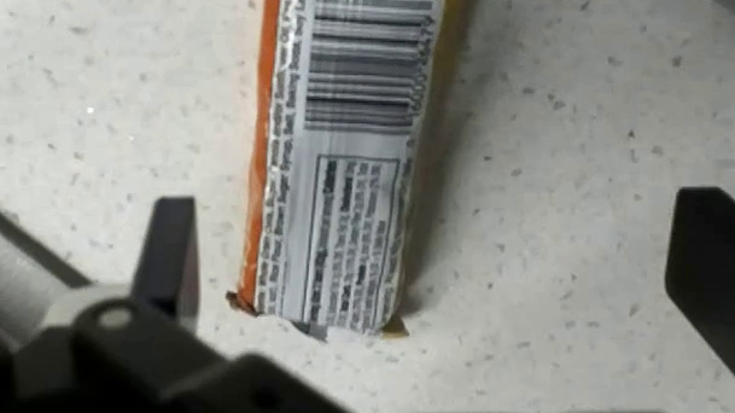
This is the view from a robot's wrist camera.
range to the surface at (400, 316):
252 mm
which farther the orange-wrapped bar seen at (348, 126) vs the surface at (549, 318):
The surface at (549, 318)
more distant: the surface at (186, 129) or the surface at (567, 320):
The surface at (567, 320)
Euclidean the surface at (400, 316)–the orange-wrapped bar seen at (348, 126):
73 mm
